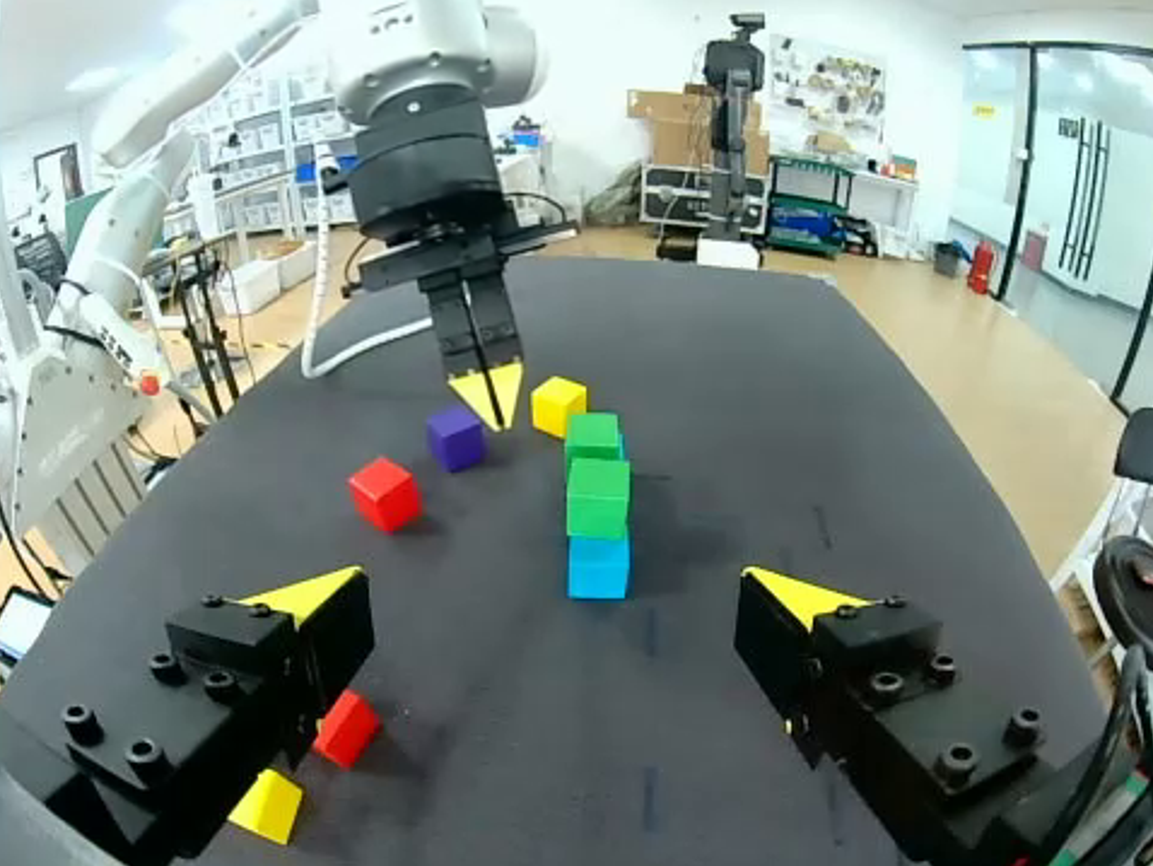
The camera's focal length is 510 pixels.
Suppose a toss meant for the red cube at (382,488) hit the centred yellow cube at (560,396) instead. Did it go wide to the right or left of the target, as seen by the camera?
right

A tight bounding box around the centred yellow cube at (560,396) must grow to also include the red cube at (382,488). Which side edge has to be pushed outward, the right or left one?
left

